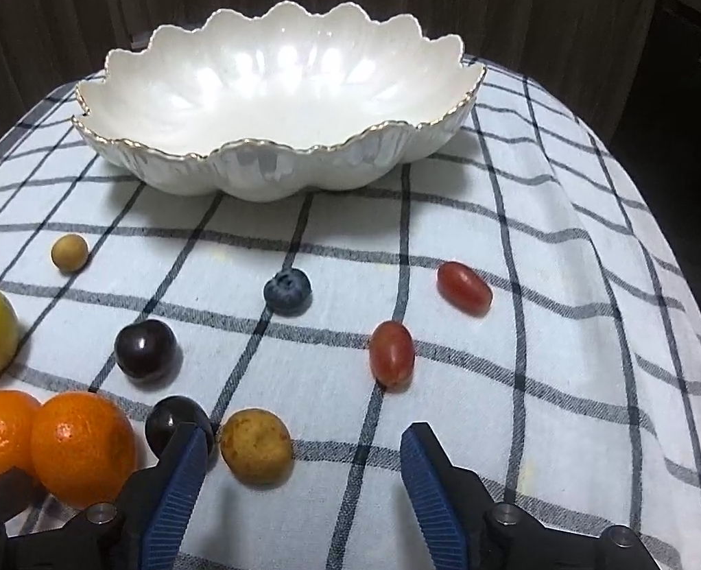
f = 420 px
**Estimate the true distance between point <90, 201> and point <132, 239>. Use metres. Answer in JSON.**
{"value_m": 0.063}

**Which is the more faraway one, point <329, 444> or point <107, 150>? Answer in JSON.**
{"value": "point <107, 150>"}

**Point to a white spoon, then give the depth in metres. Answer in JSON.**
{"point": null, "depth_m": null}

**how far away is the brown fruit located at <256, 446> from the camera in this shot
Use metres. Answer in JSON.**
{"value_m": 0.135}

